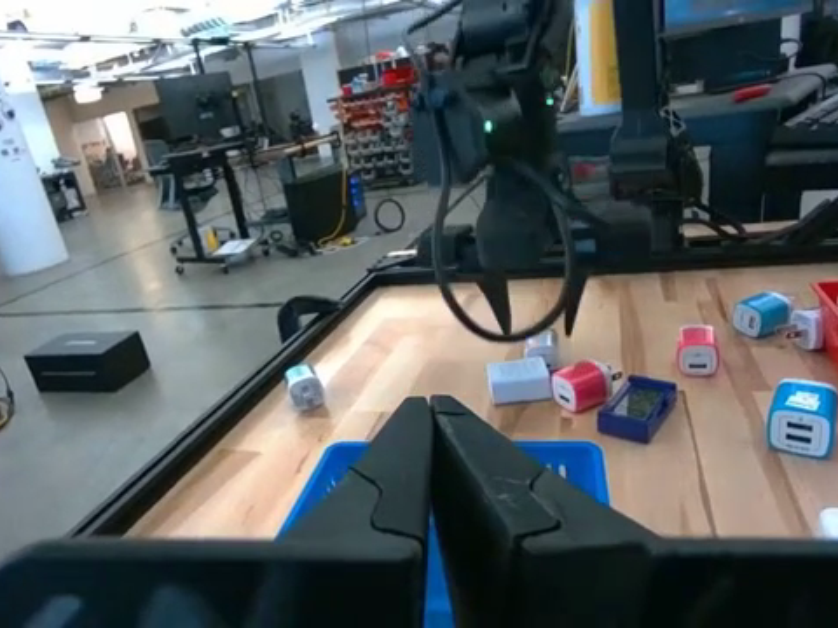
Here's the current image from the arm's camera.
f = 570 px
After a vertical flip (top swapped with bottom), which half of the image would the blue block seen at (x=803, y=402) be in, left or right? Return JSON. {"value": "right"}
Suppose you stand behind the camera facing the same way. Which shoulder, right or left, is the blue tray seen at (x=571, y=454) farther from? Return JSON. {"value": "left"}
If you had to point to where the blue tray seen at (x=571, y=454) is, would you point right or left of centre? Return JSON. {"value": "right"}
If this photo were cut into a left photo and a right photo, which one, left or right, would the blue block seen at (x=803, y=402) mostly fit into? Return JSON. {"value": "right"}
